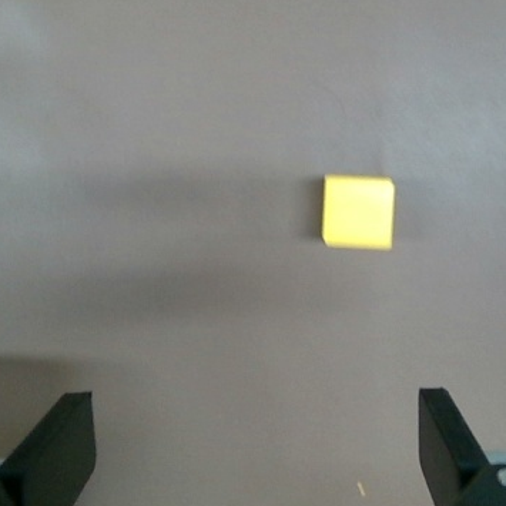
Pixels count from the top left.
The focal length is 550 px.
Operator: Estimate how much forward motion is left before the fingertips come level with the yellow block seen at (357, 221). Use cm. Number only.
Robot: 24
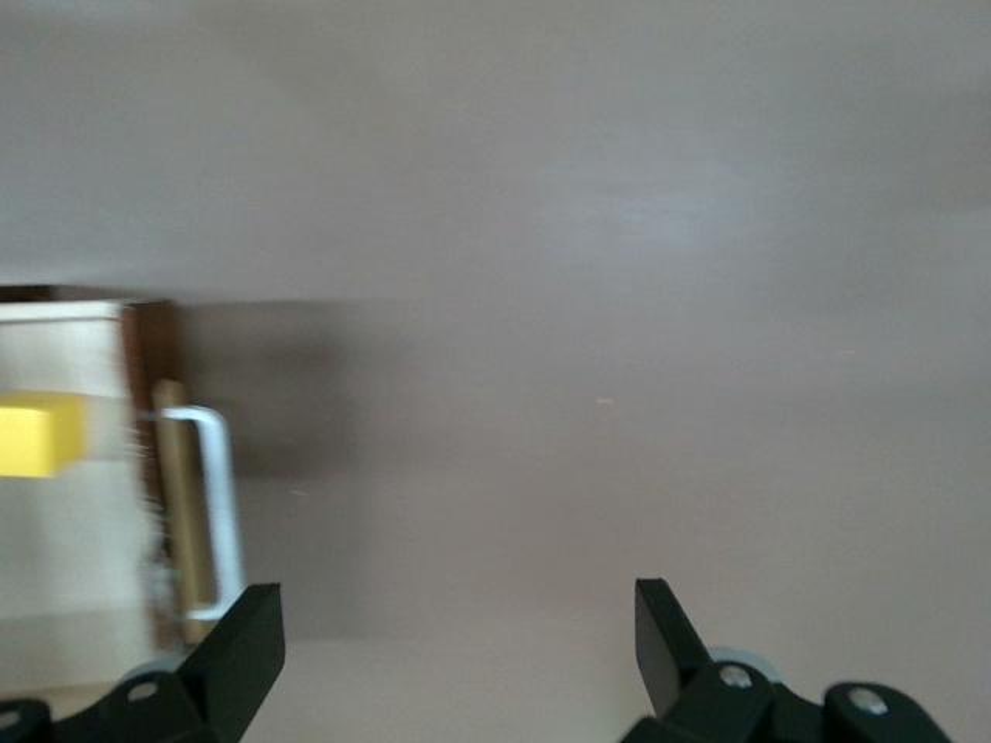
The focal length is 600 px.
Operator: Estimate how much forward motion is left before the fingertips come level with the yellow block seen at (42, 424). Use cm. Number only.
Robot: 28
